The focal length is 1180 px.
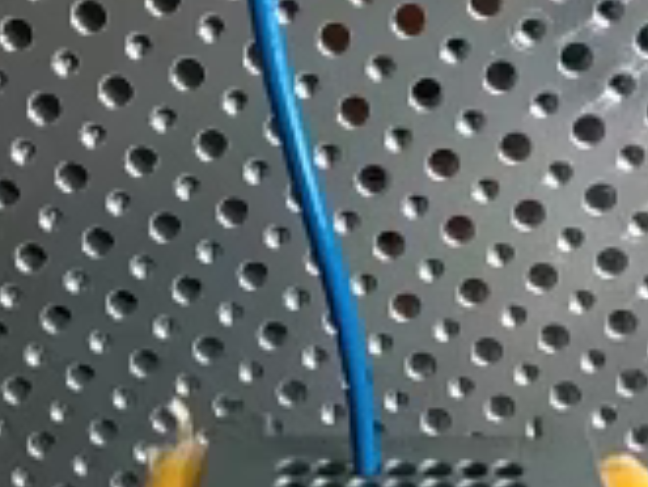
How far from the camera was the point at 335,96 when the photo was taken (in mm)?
318

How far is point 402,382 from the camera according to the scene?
352 mm

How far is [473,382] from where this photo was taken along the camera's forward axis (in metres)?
0.35

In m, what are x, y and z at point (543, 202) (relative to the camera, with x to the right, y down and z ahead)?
(0.061, -0.011, 0.327)

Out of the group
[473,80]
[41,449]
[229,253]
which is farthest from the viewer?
[41,449]

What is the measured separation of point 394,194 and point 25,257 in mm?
108

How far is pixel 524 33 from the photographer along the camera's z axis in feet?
1.02

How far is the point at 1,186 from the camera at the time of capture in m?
0.34

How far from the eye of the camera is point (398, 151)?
32.3 centimetres

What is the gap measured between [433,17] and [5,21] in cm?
11.1

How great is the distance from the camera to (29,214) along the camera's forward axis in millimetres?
337

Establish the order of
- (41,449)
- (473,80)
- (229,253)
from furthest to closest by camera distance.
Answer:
(41,449)
(229,253)
(473,80)

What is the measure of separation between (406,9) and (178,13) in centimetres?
5.9

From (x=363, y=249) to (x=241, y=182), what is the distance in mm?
39

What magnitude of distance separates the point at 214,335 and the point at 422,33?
4.23 inches

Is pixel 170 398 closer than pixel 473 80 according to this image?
No

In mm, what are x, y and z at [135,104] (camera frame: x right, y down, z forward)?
(-50, -37, 322)

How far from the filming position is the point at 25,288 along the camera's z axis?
34.6cm

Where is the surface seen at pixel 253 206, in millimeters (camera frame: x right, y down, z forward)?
(-20, -10, 332)

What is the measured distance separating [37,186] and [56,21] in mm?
47

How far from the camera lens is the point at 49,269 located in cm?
34.3

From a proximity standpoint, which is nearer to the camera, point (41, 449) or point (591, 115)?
point (591, 115)
